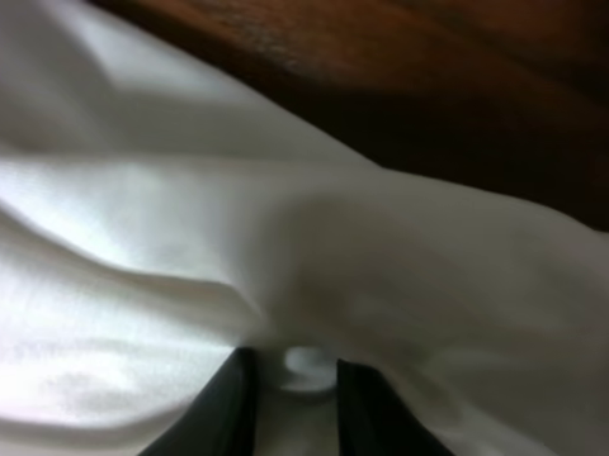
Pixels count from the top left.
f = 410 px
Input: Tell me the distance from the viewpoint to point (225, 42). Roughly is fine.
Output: Around 0.09 m
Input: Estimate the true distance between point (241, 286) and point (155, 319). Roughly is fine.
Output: Around 0.02 m
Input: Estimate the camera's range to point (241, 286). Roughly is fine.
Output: Around 0.09 m
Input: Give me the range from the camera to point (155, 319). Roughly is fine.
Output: Around 0.09 m
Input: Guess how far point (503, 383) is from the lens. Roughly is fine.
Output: Around 0.10 m
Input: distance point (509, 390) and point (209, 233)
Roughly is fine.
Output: Around 0.08 m
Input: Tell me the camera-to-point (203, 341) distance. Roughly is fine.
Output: Around 0.09 m
